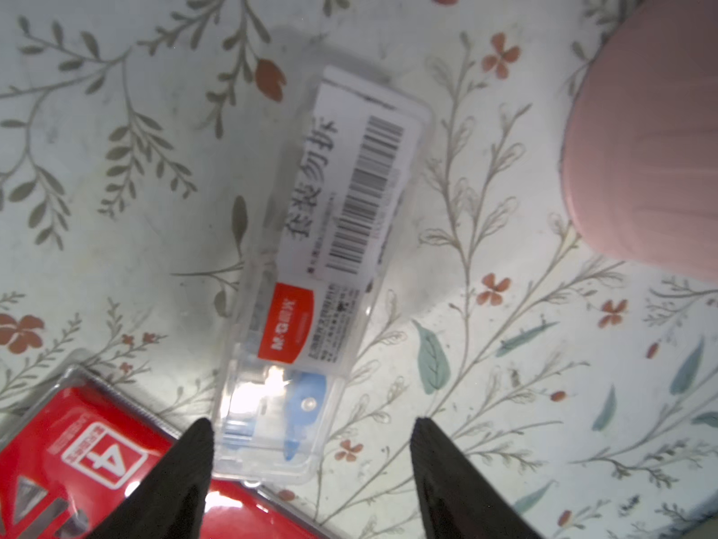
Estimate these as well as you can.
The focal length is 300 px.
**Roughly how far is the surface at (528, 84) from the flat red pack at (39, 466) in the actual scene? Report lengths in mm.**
204 mm.

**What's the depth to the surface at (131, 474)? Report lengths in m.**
0.101 m.

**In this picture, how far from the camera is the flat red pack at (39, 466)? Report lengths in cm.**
9.0 cm.

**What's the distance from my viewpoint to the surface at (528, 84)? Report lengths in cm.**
10.7 cm.

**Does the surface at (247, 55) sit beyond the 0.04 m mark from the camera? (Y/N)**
Y.

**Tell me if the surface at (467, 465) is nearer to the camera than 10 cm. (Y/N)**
Y.

